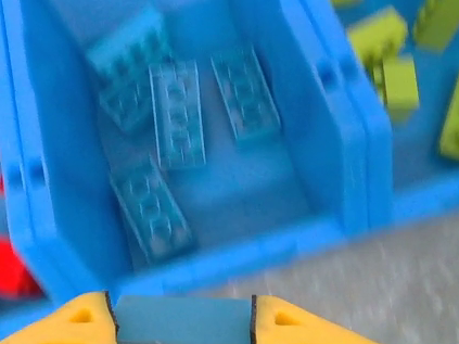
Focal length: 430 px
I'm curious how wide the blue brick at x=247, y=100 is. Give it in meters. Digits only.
0.031

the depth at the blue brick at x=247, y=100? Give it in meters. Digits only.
0.292

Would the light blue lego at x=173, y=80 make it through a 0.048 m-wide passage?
yes

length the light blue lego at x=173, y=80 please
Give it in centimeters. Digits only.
7.0

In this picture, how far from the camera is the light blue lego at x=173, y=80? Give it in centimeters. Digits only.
28.9

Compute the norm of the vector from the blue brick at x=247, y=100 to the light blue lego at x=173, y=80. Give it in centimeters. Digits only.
5.3

